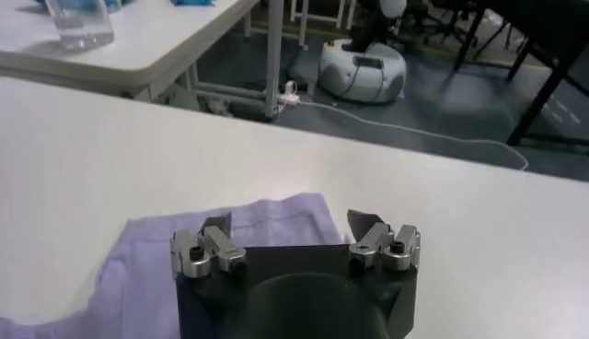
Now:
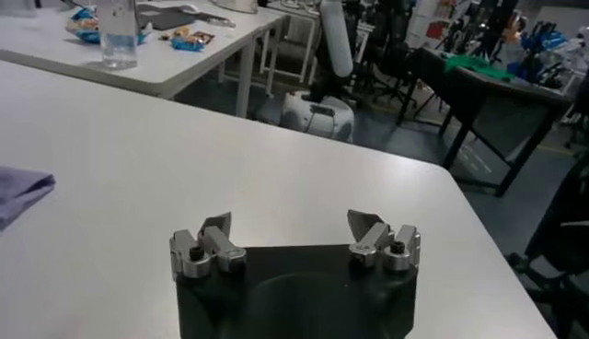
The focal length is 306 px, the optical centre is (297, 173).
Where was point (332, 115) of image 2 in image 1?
[380, 67]
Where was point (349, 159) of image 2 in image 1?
[489, 208]
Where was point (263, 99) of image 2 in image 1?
[297, 51]
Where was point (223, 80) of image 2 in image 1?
[250, 34]
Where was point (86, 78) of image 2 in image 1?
[36, 71]
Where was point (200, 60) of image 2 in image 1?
[210, 19]
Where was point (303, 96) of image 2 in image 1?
[343, 46]
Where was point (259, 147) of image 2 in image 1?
[317, 201]
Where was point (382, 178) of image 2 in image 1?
[573, 254]
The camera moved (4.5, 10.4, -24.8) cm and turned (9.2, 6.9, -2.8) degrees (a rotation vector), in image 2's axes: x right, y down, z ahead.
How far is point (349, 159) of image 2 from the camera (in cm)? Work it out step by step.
Same point in image 1: (489, 208)
Lens distortion: small
Corrected for the turn = (489, 208) rotated by (-9.2, -6.9, 2.8) degrees = (443, 263)
Parallax in y = 263 - 159 = 104 px
Pixels from centre = 263 - 173 = 90 px
Depth = (focal length × move down - pixels from centre × move ahead) / parallax = (306 × 10.4 - 90 × (-24.8)) / 104 = (3182.4 - (-2232)) / 104 = 5414.4 / 104 = 52.1 cm
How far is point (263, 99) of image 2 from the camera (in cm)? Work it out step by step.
Same point in image 1: (297, 51)
Lens distortion: small
Corrected for the turn = (297, 51) rotated by (-9.2, -6.9, 2.8) degrees = (265, 104)
Parallax in y = 104 - 99 = 5 px, too small to triangulate
Depth ≈ 289.9 cm
